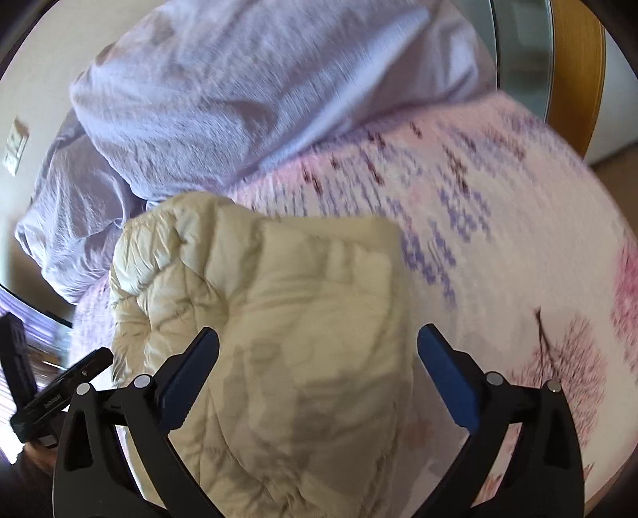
- Depth ordering question: the spot at pixel (x=272, y=146) in front of the spot at pixel (x=461, y=392) relative to the camera? Reply YES or NO.
- NO.
- distance camera the spot at pixel (x=151, y=150)
- Estimated at 261 mm.
- Let me know the depth of the spot at pixel (x=160, y=245).
- Maybe 161 mm.
- which is nearer, the spot at pixel (x=422, y=63) or the spot at pixel (x=527, y=240)
- The spot at pixel (x=527, y=240).
- I'm checking: the spot at pixel (x=307, y=128) further than 500 mm from the camera? Reply YES or NO.
- NO.
